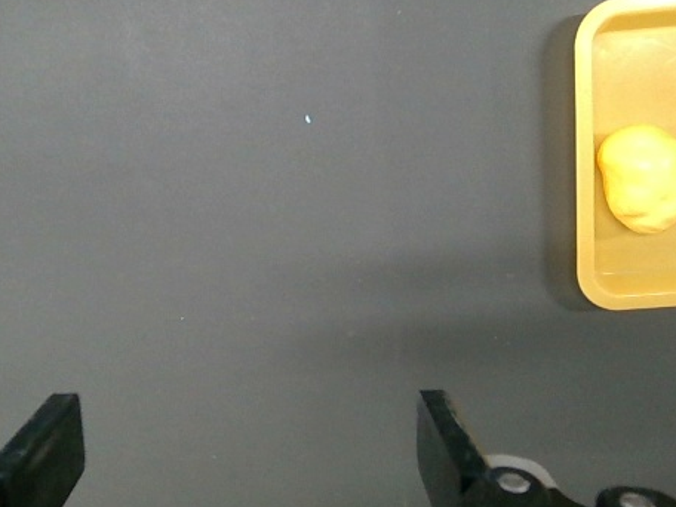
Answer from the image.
Input: Give the two-axis move, ignoring depth, that centers the gripper on the potato. Roughly is fine.
Output: right: 0.30 m, up: 0.06 m
Input: How far is the potato in front of your fingers, counting only the gripper's forward direction? Roughly is fine.
Output: 0.30 m
